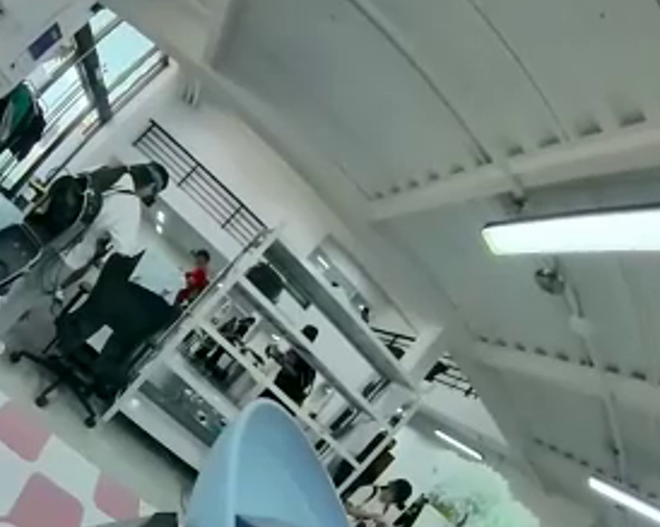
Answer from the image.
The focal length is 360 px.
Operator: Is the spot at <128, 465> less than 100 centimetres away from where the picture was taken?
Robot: No
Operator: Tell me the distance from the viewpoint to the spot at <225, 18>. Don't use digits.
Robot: Two hundred thirty-six centimetres
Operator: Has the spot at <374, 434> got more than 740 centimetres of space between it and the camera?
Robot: No
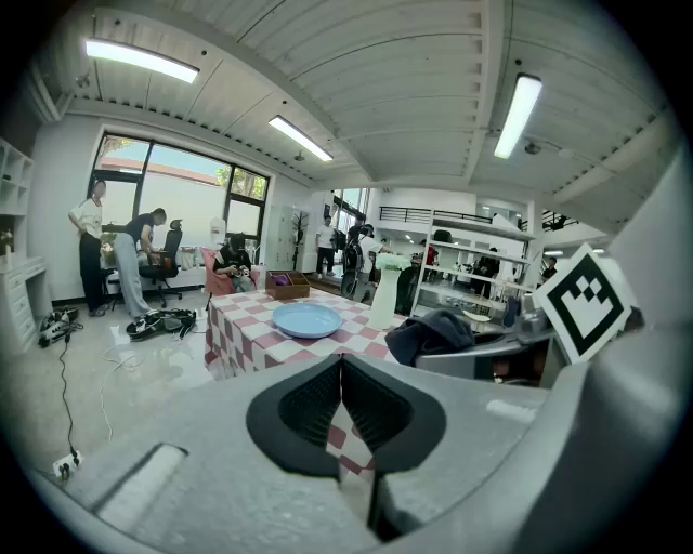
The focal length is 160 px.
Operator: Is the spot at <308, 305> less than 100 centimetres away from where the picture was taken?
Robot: Yes
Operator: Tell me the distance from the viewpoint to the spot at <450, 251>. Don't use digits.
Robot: Two hundred sixty-two centimetres
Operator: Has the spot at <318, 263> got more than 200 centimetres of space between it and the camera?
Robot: Yes
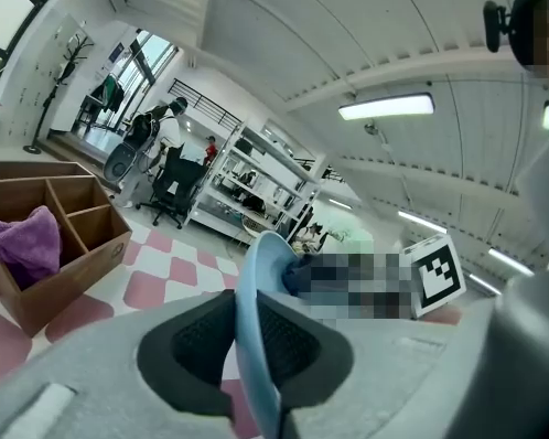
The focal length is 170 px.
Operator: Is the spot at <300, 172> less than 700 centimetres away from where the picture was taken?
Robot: Yes
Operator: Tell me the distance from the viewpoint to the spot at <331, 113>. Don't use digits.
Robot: Two hundred forty-three centimetres
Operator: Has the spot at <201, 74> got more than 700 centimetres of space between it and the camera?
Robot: No
